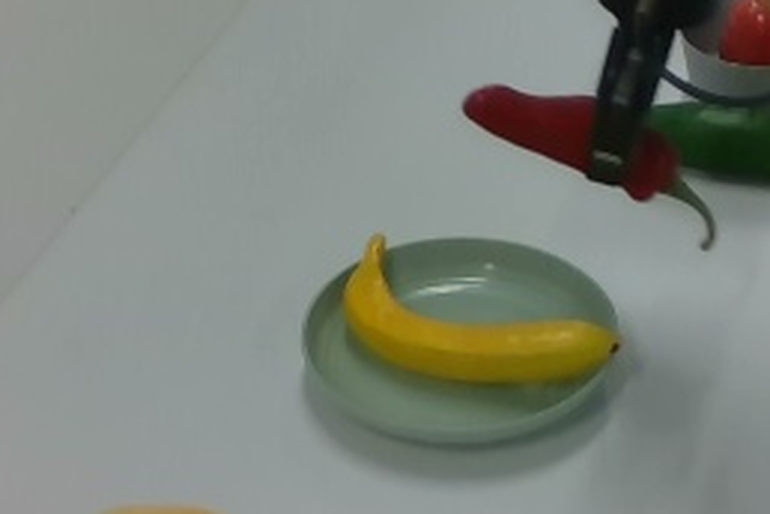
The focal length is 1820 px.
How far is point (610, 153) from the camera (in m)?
1.080
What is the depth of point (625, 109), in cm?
101.7
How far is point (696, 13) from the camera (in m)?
0.999
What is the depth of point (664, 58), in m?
1.033
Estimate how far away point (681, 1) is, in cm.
98.8
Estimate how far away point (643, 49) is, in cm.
101.4
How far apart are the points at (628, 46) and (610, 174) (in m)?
0.099
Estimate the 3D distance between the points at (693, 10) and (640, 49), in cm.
3.8
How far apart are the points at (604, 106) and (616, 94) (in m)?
0.010
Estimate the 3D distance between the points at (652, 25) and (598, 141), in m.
0.082
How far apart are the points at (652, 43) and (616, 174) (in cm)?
11.0
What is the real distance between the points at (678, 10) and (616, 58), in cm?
4.5
